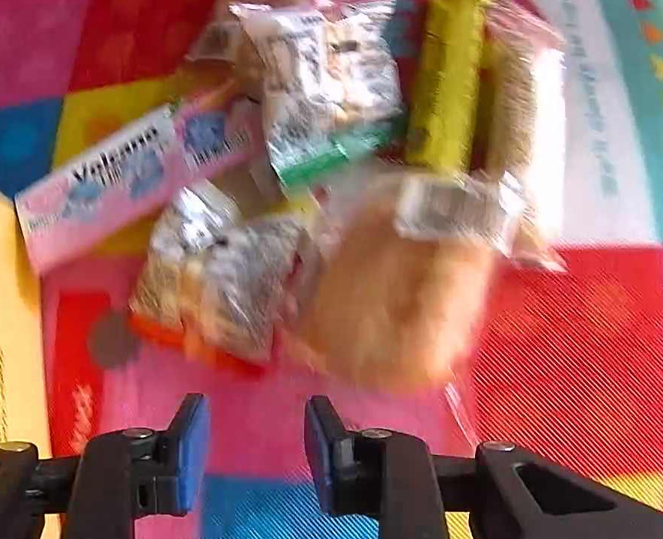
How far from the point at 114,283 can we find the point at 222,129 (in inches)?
3.43

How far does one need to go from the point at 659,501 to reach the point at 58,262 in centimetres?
29.8

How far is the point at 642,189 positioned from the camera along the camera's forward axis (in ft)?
0.75

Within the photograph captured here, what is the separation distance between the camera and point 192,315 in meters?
0.22

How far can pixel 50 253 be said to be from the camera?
23.5 centimetres

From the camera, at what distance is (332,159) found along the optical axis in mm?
227

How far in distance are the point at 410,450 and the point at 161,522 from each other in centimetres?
17.0

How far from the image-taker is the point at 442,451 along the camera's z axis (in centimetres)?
21.3

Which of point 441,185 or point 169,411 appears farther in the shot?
point 169,411

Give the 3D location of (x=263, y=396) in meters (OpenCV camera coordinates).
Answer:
(-0.028, 0.052, 0.228)

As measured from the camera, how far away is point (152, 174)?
0.23m

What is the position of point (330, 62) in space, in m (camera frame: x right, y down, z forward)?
(0.001, -0.081, 0.210)

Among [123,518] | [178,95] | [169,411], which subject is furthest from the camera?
[178,95]

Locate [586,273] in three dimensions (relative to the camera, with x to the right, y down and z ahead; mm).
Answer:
(108, 1, 222)

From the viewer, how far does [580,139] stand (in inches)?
9.34

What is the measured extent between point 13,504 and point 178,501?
0.111ft

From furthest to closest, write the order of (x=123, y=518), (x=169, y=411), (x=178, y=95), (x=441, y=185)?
(x=178, y=95) > (x=169, y=411) > (x=441, y=185) > (x=123, y=518)

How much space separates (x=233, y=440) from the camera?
0.22 m

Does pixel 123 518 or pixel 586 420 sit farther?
pixel 586 420

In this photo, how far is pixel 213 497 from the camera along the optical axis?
219mm

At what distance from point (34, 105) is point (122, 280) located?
0.13 m

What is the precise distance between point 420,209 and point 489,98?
7.6 centimetres

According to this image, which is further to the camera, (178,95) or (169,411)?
(178,95)
